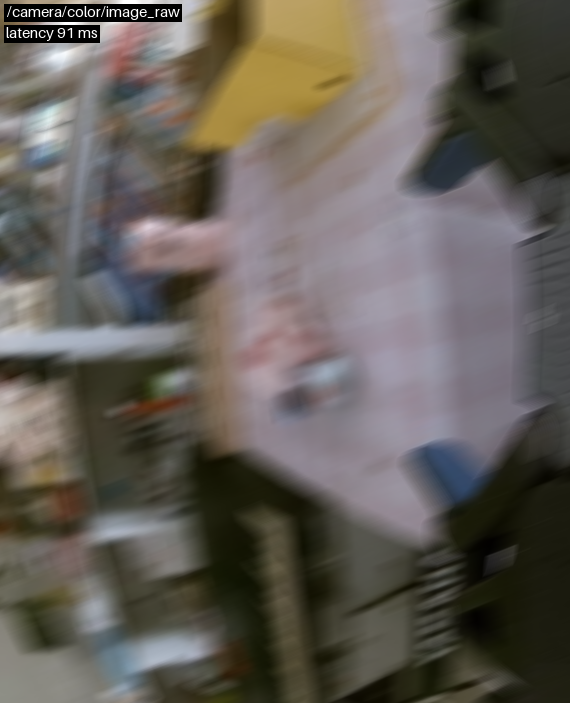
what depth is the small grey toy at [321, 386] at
Approx. 14.1 inches.
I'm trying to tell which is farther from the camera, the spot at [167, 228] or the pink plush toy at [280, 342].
The spot at [167, 228].
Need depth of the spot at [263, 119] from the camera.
Approx. 16.3 inches.
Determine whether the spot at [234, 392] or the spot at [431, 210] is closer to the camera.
The spot at [431, 210].
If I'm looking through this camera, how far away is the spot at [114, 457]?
Approx. 39.1 inches.
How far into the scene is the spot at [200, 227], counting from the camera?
Approx. 27.0 inches.
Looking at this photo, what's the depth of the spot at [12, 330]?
Approx. 26.1 inches.
